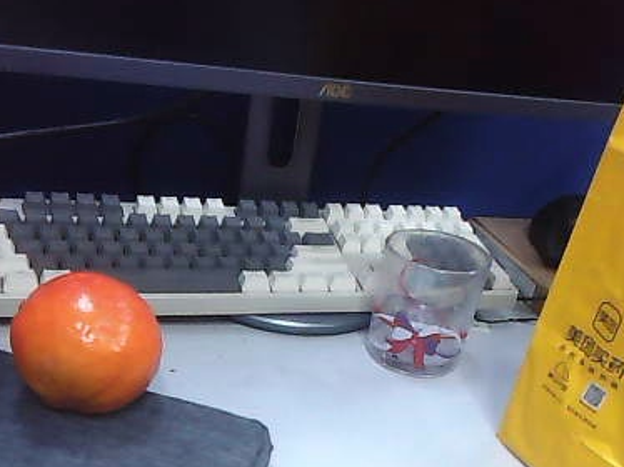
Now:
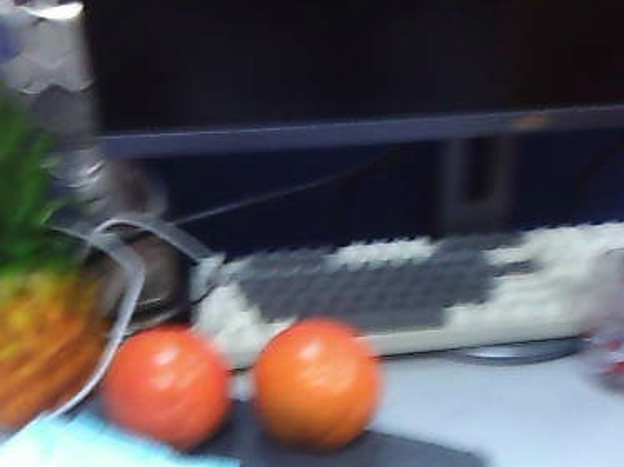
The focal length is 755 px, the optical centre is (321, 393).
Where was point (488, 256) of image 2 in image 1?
[286, 223]
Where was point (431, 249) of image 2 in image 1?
[229, 209]
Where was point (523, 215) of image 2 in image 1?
[321, 187]
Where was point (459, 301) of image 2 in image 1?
[253, 266]
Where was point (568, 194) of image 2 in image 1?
[367, 171]
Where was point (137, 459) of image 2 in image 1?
out of view
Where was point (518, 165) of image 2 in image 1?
[321, 135]
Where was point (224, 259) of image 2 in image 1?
out of view
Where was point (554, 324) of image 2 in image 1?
[343, 298]
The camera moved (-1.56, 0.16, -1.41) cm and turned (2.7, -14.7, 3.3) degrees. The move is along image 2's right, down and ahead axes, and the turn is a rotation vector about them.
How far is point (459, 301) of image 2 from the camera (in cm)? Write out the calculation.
Match in image 1: (253, 266)
Lens distortion: small
Corrected for the turn = (253, 266) rotated by (-2.7, 14.7, -3.3) degrees = (442, 300)
Shift in x = 442 - 459 = -17 px
Pixels from centre = 442 - 321 = 121 px
Depth = (focal length · move right - pixels from centre · move ahead) / shift = (755 · (-1.56) - 121 · (-1.41)) / (-17) = (-1177.8 - (-170.61)) / (-17) = -1007.19 / (-17) = 59.2 cm
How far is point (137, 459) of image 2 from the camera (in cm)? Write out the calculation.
Match in image 1: out of view, so can't triangulate
Depth ≈ 39.0 cm
